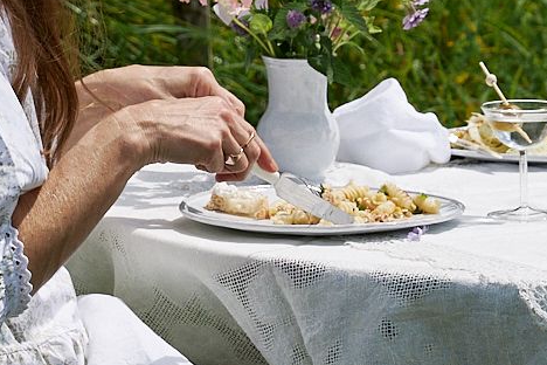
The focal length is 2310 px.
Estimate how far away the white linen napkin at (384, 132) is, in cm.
296.1
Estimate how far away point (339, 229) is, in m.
2.568
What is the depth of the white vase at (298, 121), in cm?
280.7
